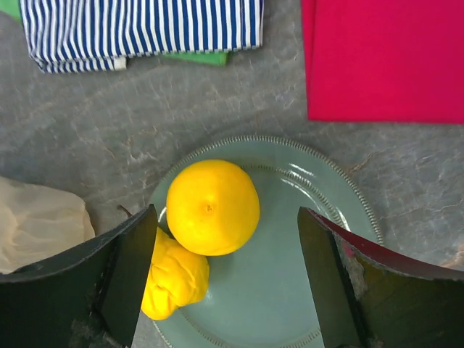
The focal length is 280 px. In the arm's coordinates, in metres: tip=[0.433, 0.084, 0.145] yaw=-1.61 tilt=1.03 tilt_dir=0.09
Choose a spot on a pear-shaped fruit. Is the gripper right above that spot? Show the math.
Pear-shaped fruit: at (174, 275)
Spot straight below the gripper: (243, 214)
Error right in the picture ~ -0.053 m
Error up in the picture ~ -0.044 m
Picture right, in the arm's axes = (cos(yaw), sin(yaw)) = (cos(-1.61), sin(-1.61)) = (-0.039, -0.999)
Picture up, in the arm's axes = (-sin(yaw), cos(yaw)) = (0.999, -0.039)
Move = error right * picture right + error up * picture up = -0.053 * (-0.039, -0.999) + (-0.044) * (0.999, -0.039) = (-0.042, 0.055) m
New position = tip + move = (0.433, 0.084) + (-0.042, 0.055) = (0.391, 0.139) m
Distance to move = sqrt((-0.042)**2 + 0.055**2) = 0.069 m
Lined up (within 0.02 m)? 0.069 >= 0.02, so no
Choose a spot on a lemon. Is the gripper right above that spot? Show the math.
Lemon: at (212, 207)
Spot straight below the gripper: (243, 214)
Error right in the picture ~ -0.020 m
Error up in the picture ~ 0.005 m
Picture right, in the arm's axes = (cos(yaw), sin(yaw)) = (cos(-1.61), sin(-1.61)) = (-0.039, -0.999)
Picture up, in the arm's axes = (-sin(yaw), cos(yaw)) = (0.999, -0.039)
Move = error right * picture right + error up * picture up = -0.020 * (-0.039, -0.999) + 0.005 * (0.999, -0.039) = (0.006, 0.020) m
New position = tip + move = (0.433, 0.084) + (0.006, 0.020) = (0.439, 0.104) m
Distance to move = sqrt(0.006**2 + 0.020**2) = 0.021 m
Lined up (within 0.02 m)? 0.021 >= 0.02, so no
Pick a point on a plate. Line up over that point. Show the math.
Plate: at (290, 304)
Spot straight below the gripper: (243, 214)
Error right in the picture ~ 0.030 m
Error up in the picture ~ -0.079 m
Picture right, in the arm's axes = (cos(yaw), sin(yaw)) = (cos(-1.61), sin(-1.61)) = (-0.039, -0.999)
Picture up, in the arm's axes = (-sin(yaw), cos(yaw)) = (0.999, -0.039)
Move = error right * picture right + error up * picture up = 0.030 * (-0.039, -0.999) + (-0.079) * (0.999, -0.039) = (-0.080, -0.027) m
New position = tip + move = (0.433, 0.084) + (-0.080, -0.027) = (0.353, 0.057) m
Distance to move = sqrt((-0.080)**2 + (-0.027)**2) = 0.084 m
Lined up already (within 0.02 m)? 0.084 >= 0.02, so no
